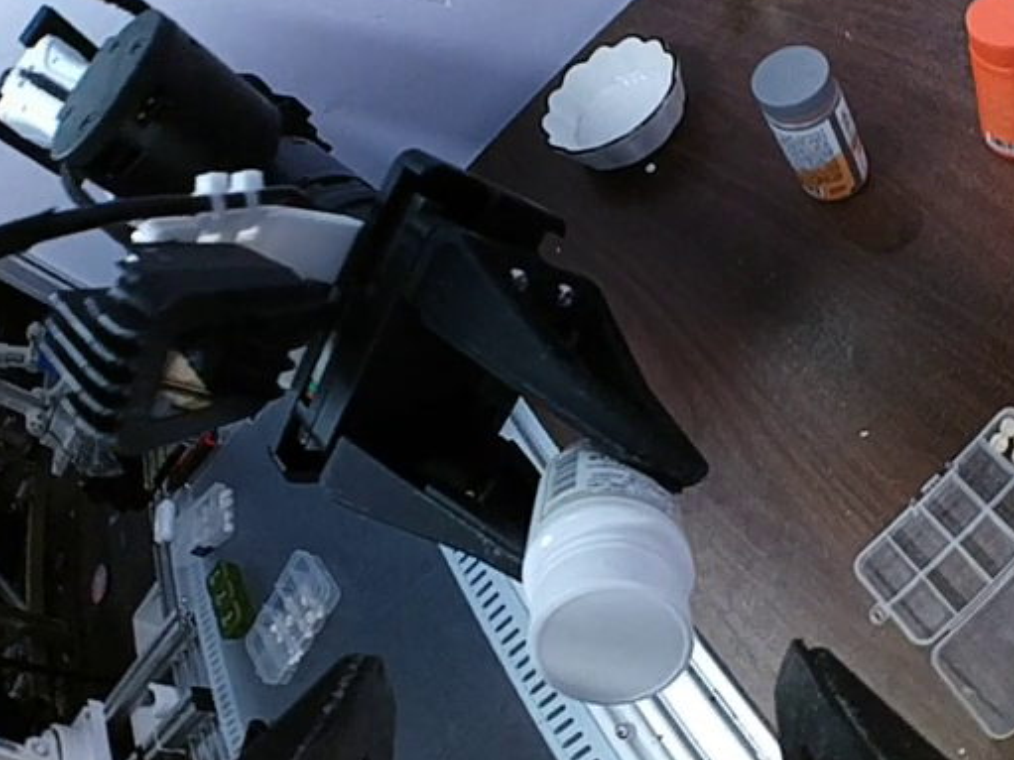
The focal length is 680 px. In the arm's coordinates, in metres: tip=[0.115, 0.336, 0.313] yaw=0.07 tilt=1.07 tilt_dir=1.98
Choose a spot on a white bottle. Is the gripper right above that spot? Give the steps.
White bottle: pixel (610, 572)
Spot straight below the gripper: (640, 691)
Error right in the image ~ 0.001 m
Error up in the image ~ 0.020 m
Image right, in the arm's axes = (cos(yaw), sin(yaw)) = (cos(0.07), sin(0.07)) = (0.998, 0.070)
Image up, in the arm's axes = (-sin(yaw), cos(yaw)) = (-0.070, 0.998)
Move = error right * image right + error up * image up = 0.001 * (0.998, 0.070) + 0.020 * (-0.070, 0.998) = (0.000, 0.020) m
New position = tip + move = (0.115, 0.336) + (0.000, 0.020) = (0.115, 0.356) m
Length of the move = sqrt(0.000**2 + 0.020**2) = 0.02000 m
Lined up (within 0.02 m)? 0.02000 >= 0.02, so no
